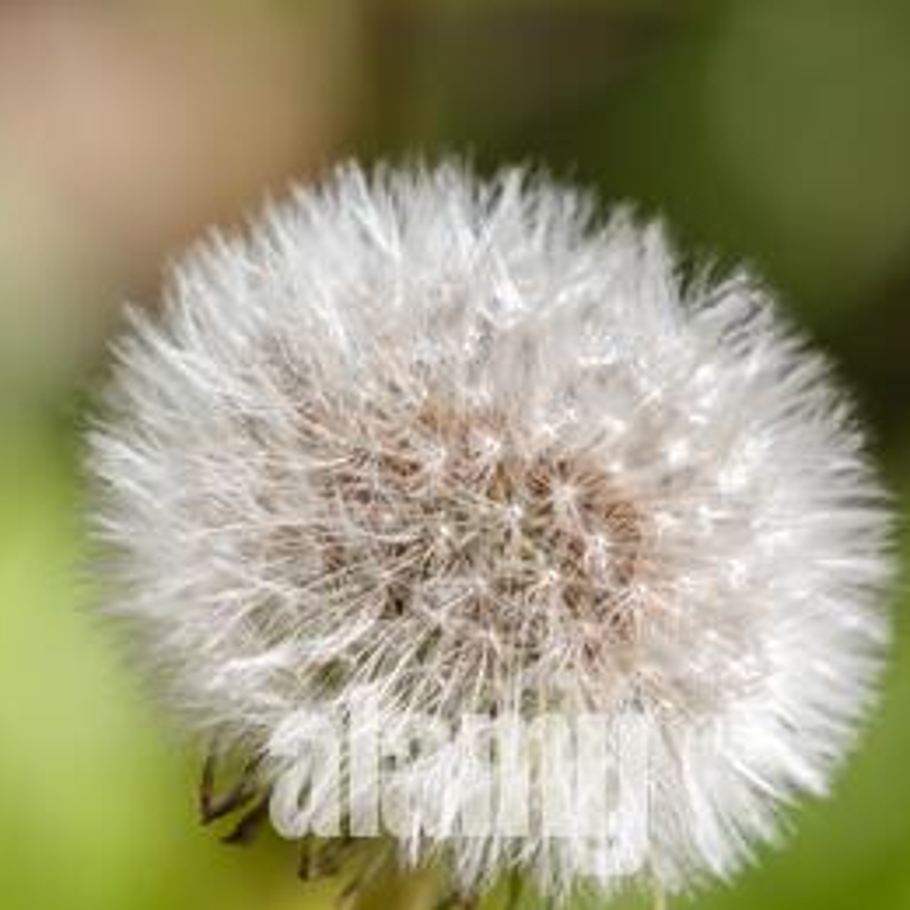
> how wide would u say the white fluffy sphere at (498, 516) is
5 cm.
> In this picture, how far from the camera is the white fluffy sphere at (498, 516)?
22 cm.
